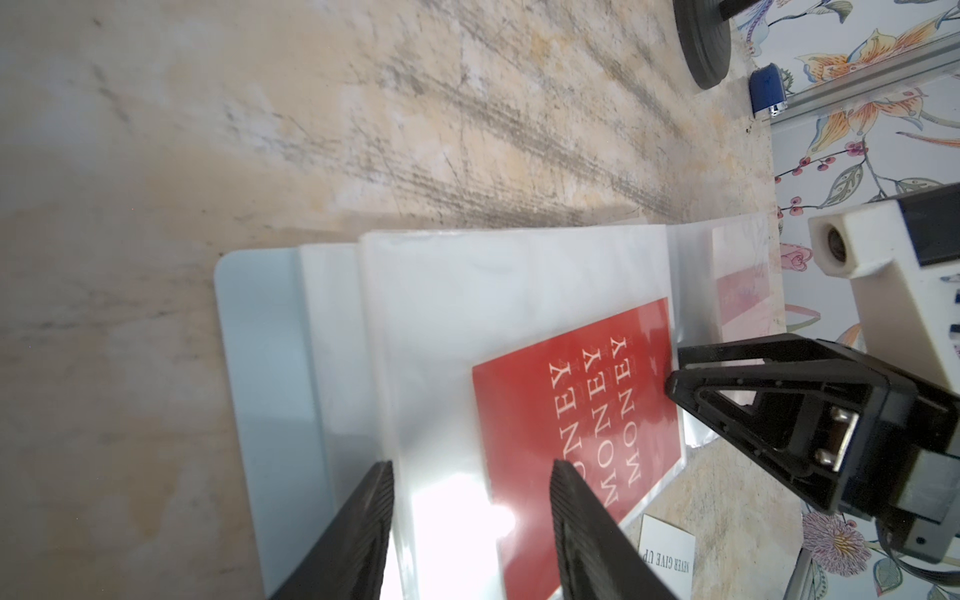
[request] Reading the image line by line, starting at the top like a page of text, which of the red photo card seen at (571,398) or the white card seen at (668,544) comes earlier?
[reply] The red photo card.
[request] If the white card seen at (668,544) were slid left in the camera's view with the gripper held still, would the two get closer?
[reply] Yes.
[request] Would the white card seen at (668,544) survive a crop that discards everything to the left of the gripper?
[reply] Yes.
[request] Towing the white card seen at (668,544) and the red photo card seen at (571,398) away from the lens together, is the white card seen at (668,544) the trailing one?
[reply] No.
